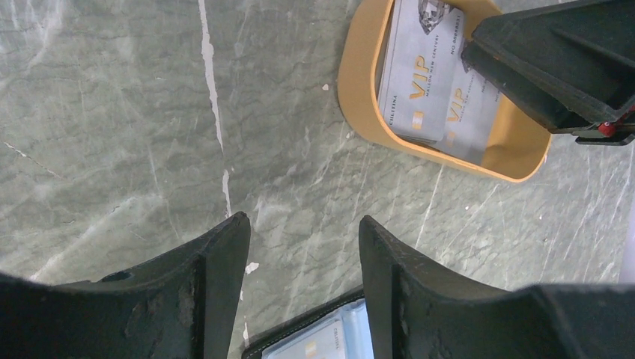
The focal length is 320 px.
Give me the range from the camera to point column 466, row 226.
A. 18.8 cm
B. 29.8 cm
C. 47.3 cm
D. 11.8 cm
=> B. 29.8 cm
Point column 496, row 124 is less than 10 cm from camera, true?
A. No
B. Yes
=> A. No
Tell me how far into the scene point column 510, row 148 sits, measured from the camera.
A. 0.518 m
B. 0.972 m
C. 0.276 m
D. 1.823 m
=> C. 0.276 m
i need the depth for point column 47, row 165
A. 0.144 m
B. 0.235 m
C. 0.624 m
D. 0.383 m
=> A. 0.144 m
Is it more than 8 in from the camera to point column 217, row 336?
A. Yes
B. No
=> B. No
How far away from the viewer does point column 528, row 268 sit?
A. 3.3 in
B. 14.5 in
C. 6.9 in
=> B. 14.5 in
